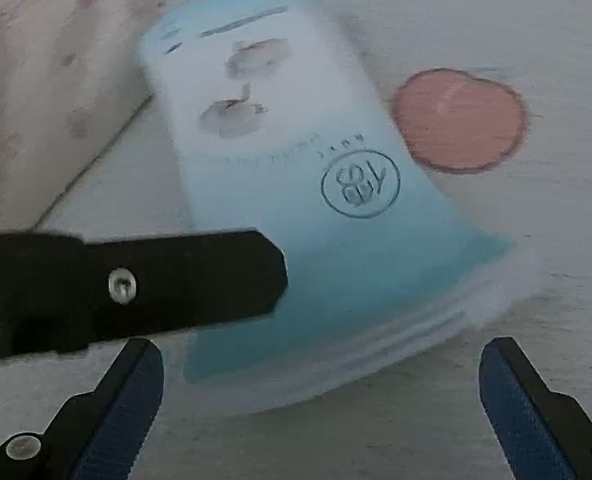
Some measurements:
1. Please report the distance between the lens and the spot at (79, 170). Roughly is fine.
23 cm.
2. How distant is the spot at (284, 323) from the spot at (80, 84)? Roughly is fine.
16 cm.
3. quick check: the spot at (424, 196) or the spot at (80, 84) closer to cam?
The spot at (424, 196).
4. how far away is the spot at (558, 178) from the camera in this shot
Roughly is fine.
14 cm.
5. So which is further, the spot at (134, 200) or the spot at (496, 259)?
The spot at (134, 200).
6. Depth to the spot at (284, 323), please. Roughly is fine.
15 cm.
